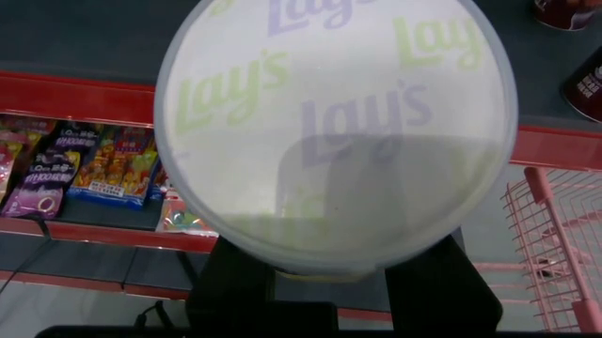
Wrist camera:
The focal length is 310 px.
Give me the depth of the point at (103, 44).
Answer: ~301 millimetres
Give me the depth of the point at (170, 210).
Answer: ~644 millimetres
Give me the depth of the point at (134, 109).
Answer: ~281 millimetres
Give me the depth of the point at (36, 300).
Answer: ~1010 millimetres
